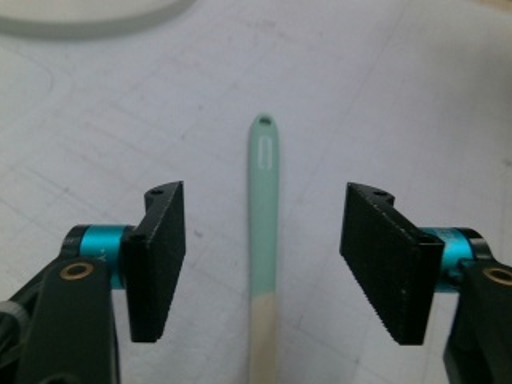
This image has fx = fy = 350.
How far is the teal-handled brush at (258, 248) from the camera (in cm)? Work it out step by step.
Physical size ~ 1.3 cm
Endpoints: (248, 248), (277, 248)
Size in pixels = 277 - 248 = 29 px
Depth = focal length * physical size / size in pixels = 350 * 1.3 / 29 = 15.7 cm
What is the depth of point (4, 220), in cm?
15.0
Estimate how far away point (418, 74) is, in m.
0.25
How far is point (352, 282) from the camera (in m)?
0.15
